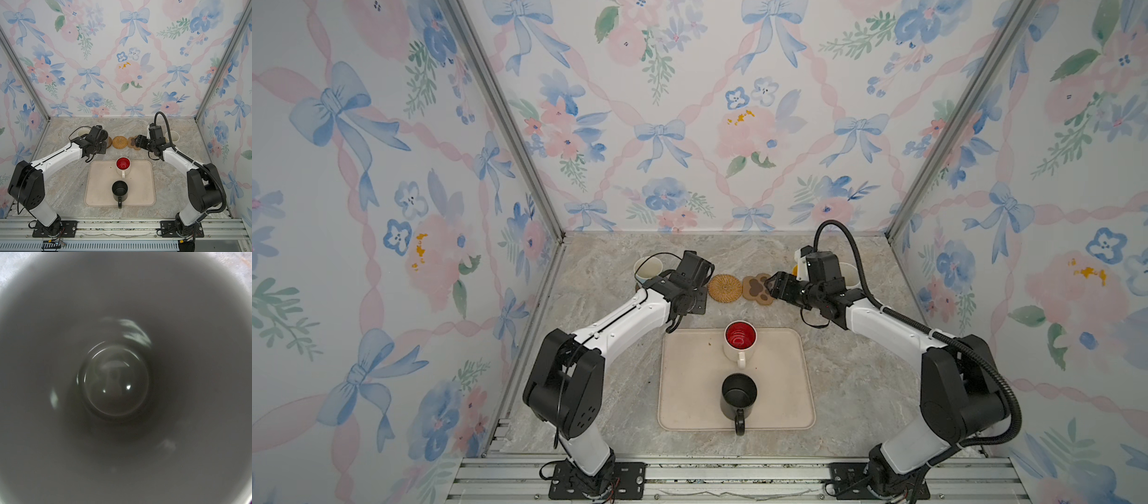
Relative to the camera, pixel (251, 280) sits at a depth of 268 mm.
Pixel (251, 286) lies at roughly 266 mm from the camera.
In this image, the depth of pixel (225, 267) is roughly 271 mm.
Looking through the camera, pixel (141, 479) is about 68 mm away.
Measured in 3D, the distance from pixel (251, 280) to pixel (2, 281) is 452 mm.
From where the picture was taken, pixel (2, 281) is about 254 mm away.
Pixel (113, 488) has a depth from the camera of 66 mm.
